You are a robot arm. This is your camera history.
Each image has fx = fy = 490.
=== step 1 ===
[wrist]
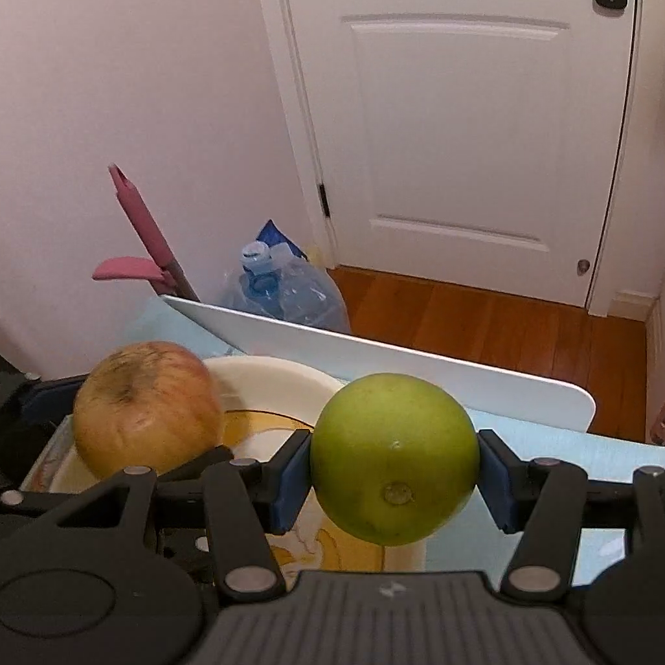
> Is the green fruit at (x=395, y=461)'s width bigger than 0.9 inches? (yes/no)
yes
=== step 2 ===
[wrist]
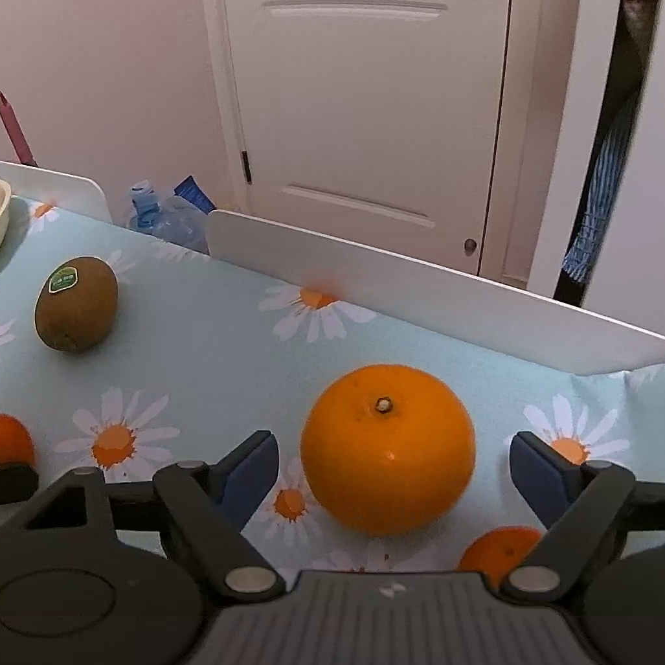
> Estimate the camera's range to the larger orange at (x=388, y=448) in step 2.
5.7 inches
